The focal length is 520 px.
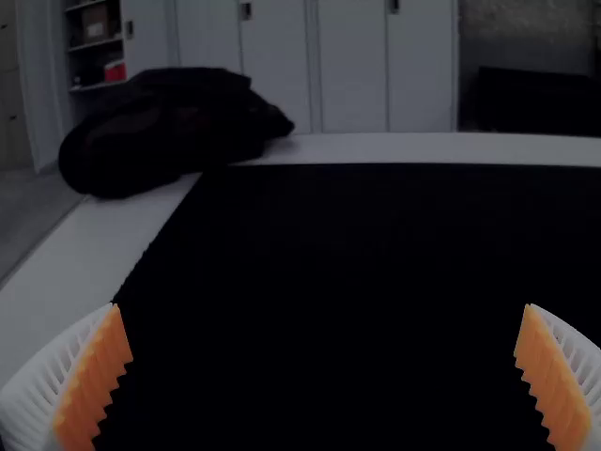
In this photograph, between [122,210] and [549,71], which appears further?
[549,71]

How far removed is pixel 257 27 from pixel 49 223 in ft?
6.009

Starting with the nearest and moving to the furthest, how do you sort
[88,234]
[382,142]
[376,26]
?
[88,234]
[382,142]
[376,26]

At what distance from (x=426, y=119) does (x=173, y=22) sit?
6.198 feet

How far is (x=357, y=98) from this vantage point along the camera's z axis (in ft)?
11.077

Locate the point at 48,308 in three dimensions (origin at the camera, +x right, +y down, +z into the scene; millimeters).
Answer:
(-330, 87, 522)

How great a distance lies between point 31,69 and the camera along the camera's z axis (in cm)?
295.3

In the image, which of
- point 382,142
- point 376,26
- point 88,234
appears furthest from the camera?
point 376,26

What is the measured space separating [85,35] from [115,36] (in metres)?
0.296

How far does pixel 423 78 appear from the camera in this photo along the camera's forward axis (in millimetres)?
3270

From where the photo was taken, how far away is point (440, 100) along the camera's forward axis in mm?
3333

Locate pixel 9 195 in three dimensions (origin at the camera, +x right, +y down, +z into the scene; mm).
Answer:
(-2212, -270, 2933)

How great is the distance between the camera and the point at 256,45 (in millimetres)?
3230

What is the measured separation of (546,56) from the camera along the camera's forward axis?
3494 millimetres

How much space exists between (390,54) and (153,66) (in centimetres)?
158.3

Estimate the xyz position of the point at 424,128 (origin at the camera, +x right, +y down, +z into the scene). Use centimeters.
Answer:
(66.5, -73.0, 344.3)

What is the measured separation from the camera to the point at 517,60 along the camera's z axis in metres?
3.539

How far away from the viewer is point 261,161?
0.937m

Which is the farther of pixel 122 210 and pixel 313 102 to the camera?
pixel 313 102

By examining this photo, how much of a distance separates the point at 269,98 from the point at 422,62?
1.057m

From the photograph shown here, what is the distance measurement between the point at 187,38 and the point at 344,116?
123.6 centimetres

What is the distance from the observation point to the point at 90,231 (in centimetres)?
70.8

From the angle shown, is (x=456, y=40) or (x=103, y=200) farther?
(x=456, y=40)
